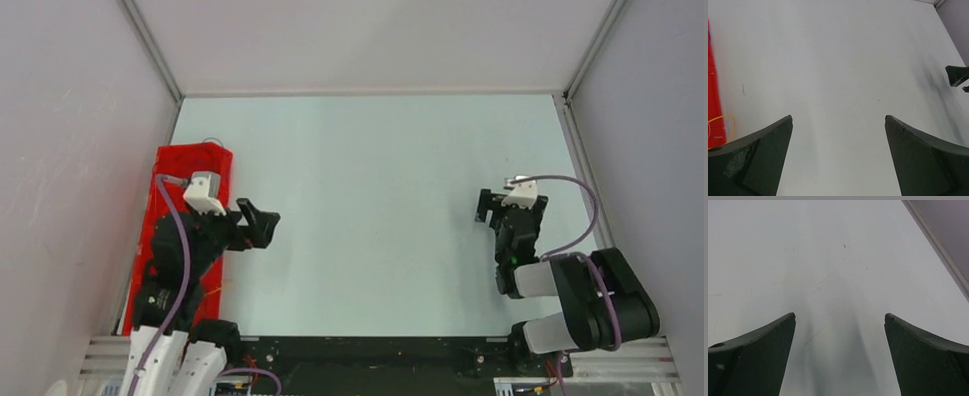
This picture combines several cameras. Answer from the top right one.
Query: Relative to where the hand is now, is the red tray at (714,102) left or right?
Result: left
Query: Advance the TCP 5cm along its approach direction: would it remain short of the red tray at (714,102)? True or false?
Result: true
